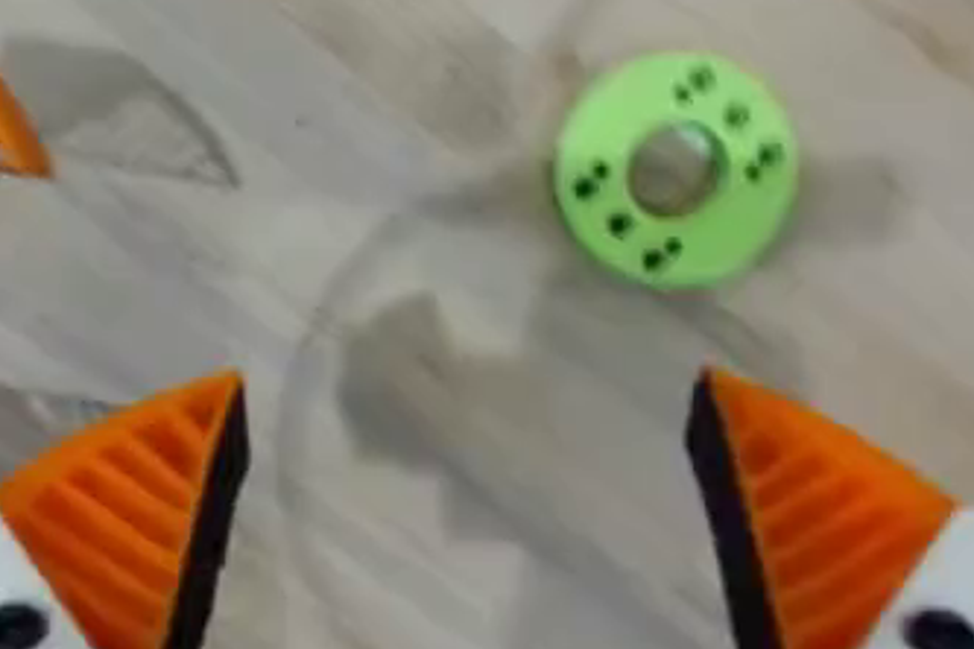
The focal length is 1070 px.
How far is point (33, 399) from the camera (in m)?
0.439
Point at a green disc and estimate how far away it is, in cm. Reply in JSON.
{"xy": [677, 171], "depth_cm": 41.4}
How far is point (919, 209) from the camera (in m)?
0.415
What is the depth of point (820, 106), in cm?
41.1
